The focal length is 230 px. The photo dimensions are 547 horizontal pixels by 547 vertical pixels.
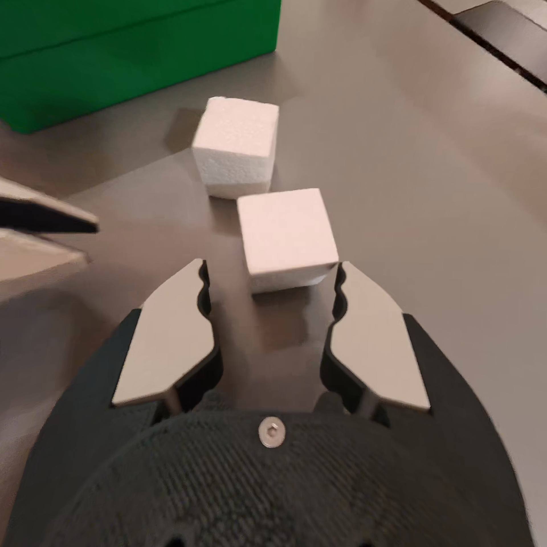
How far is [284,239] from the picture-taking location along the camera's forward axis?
0.123 metres

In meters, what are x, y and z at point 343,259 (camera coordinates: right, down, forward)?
(0.054, -0.011, 0.178)

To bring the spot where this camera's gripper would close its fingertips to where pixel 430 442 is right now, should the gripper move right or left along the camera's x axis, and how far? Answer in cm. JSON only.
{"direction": "right", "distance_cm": 3.6}

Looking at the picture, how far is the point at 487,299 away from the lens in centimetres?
17.3

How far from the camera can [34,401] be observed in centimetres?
13.5

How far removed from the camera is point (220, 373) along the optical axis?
0.256 ft

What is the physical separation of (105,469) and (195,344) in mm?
35

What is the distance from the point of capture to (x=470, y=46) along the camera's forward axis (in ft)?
0.928

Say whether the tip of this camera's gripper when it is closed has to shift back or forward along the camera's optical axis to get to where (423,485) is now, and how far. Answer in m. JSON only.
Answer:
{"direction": "back", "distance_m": 0.102}

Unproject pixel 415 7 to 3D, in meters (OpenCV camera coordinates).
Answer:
(0.190, -0.355, 0.307)

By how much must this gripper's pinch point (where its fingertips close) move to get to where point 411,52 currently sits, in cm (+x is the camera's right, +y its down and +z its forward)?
(16.4, -25.5, 12.7)

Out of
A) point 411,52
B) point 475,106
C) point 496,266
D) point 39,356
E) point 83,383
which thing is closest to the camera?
point 83,383

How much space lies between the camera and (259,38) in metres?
0.236

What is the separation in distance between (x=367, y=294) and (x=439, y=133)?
9.23 inches

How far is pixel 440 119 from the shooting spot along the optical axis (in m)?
0.237

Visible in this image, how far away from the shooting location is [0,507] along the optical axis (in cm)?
11.9

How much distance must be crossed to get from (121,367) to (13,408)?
0.445 feet

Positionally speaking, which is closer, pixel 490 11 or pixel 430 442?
pixel 430 442

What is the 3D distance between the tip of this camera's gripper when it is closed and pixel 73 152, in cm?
20.5

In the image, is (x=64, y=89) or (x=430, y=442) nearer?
(x=430, y=442)

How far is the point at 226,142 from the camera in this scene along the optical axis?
0.147m

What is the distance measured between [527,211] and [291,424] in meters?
0.281

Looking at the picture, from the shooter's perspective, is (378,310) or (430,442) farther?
(378,310)

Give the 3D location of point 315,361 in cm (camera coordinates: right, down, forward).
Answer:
(2.8, 5.8, 15.2)

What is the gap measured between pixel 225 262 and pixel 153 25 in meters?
0.200

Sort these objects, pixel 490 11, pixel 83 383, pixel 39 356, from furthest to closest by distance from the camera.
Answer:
pixel 490 11, pixel 39 356, pixel 83 383

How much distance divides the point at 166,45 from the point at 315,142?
0.153m
